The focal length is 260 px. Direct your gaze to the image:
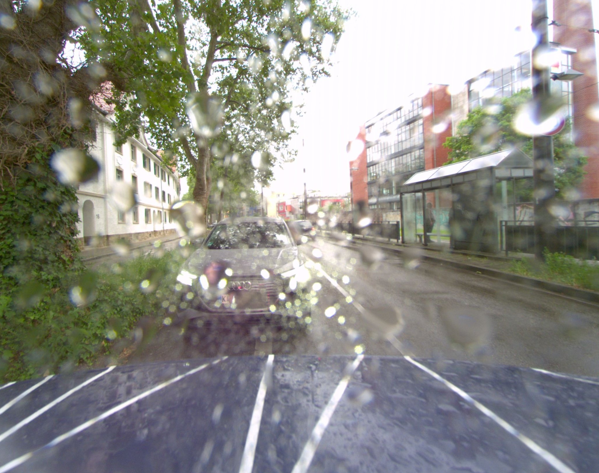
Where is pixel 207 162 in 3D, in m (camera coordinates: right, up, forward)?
(-4.12, 3.27, 11.19)

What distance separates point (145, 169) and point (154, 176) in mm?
3322

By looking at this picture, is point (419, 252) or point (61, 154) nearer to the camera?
point (61, 154)

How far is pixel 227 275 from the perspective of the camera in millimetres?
3278

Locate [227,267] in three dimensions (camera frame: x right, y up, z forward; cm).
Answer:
(-101, -42, 358)

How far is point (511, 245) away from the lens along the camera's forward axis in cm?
791

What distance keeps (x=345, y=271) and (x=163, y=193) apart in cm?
3358

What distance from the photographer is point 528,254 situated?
7433mm

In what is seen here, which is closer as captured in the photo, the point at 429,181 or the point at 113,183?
the point at 429,181

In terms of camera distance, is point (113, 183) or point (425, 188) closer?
point (425, 188)

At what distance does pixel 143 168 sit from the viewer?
26.1m

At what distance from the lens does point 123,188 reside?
21.0m

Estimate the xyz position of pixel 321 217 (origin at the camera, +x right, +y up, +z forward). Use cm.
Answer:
(366, 361, 5027)

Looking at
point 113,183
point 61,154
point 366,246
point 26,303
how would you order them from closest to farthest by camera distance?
point 26,303, point 61,154, point 366,246, point 113,183

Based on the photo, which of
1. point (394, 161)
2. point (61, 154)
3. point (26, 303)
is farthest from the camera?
point (394, 161)

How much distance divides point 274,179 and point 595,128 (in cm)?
3518

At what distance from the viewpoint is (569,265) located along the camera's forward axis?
599 cm

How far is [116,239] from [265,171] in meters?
13.1

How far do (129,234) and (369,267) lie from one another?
2176cm

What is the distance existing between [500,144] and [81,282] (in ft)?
104

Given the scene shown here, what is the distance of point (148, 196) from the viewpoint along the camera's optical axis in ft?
91.8

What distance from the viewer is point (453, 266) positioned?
8.33m

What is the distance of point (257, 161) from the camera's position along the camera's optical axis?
18439 mm
